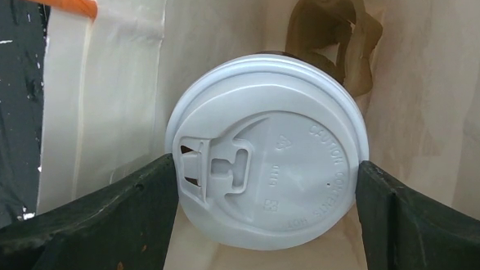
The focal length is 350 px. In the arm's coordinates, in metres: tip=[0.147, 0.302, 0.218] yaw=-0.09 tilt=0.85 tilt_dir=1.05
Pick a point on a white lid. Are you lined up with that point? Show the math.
White lid: at (266, 143)
Going straight down, the gripper lands at: (267, 163)
Error right in the picture ≈ -0.005 m
Error up in the picture ≈ 0.011 m
Picture right, in the arm's axes = (cos(yaw), sin(yaw)) = (cos(-0.09), sin(-0.09)) = (0.996, -0.090)
Picture up, in the arm's axes = (-sin(yaw), cos(yaw)) = (0.090, 0.996)
Move = error right × picture right + error up × picture up = -0.005 × (0.996, -0.090) + 0.011 × (0.090, 0.996) = (-0.004, 0.011) m
Goal = tip + move = (0.147, 0.302) + (-0.004, 0.011) = (0.143, 0.313) m
Length of the move = √((-0.004)² + 0.011²) = 0.012 m
Lined up (within 0.02 m)? 0.012 < 0.02, so yes
